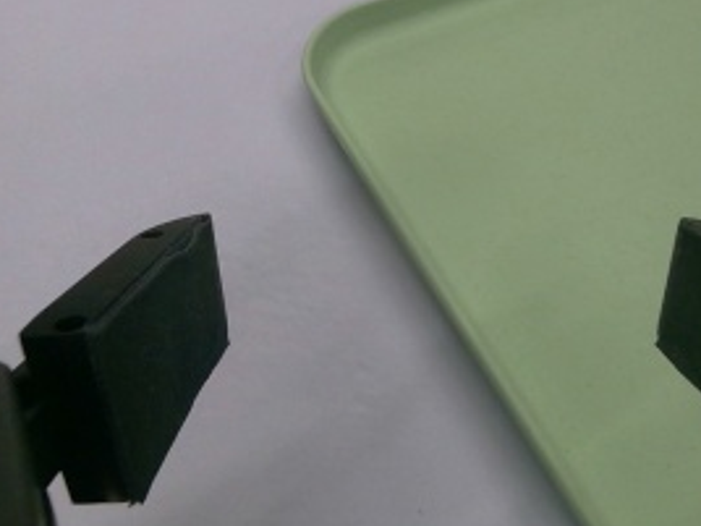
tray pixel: x=636, y=105
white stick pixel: Can't see any white stick
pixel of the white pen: No white pen in this image
